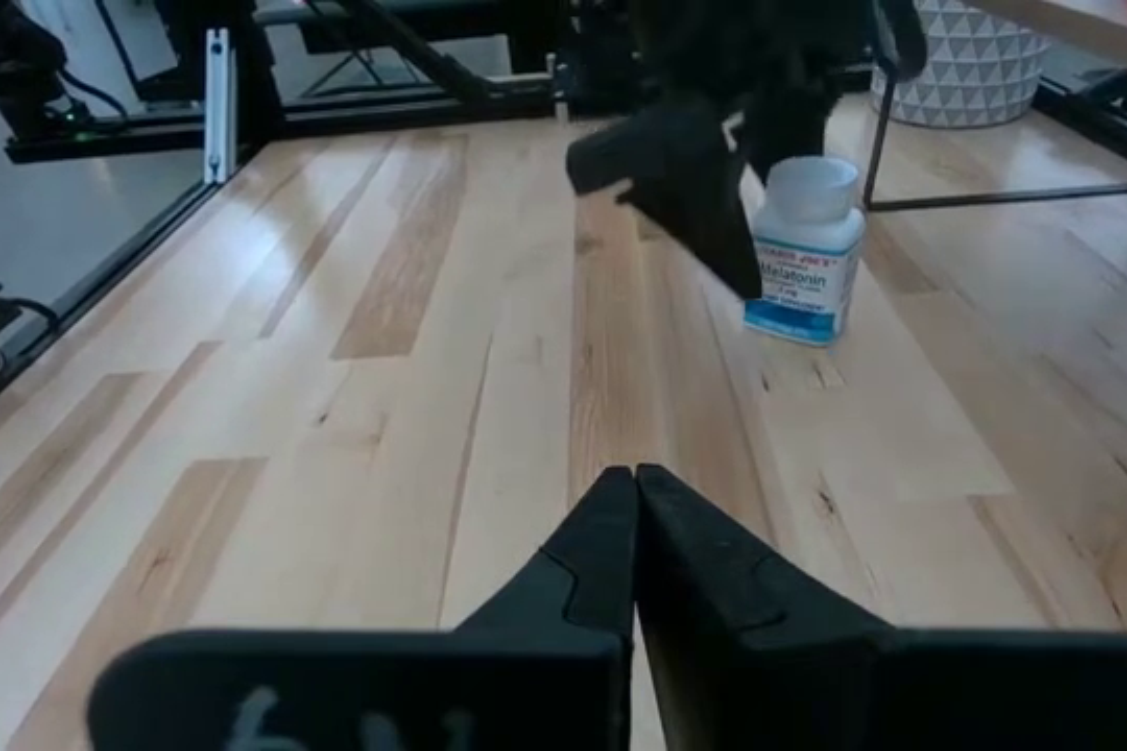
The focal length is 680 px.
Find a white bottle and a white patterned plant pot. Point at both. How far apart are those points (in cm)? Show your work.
White bottle: at (808, 226), depth: about 31.0 cm
White patterned plant pot: at (971, 92), depth: about 54.7 cm
Gap across the image: about 27.0 cm
Depth gap = 54.7 - 31.0 = 23.7 cm
Total distance = sqrt(gap across the image^2 + depth gap^2) = sqrt(27.0^2 + 23.7^2) = 35.9 cm
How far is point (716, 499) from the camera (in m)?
0.271
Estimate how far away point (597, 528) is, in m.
0.080
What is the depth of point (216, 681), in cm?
3.5
